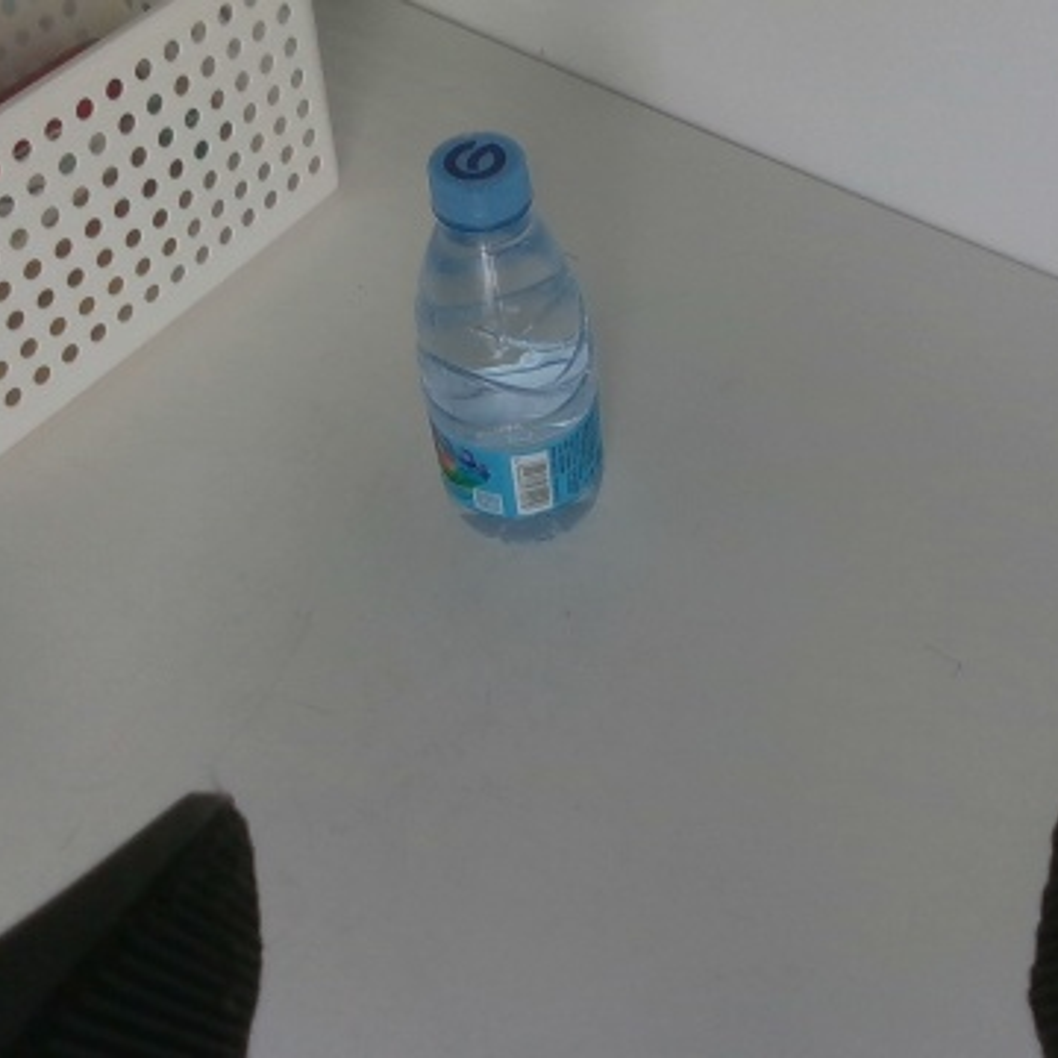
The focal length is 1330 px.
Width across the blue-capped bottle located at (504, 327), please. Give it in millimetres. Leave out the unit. 59
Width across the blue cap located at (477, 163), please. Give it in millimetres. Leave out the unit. 31
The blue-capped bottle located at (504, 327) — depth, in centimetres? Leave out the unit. 43.9
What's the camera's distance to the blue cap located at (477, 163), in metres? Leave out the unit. 0.415
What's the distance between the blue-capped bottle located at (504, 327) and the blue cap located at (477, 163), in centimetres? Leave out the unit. 5.4
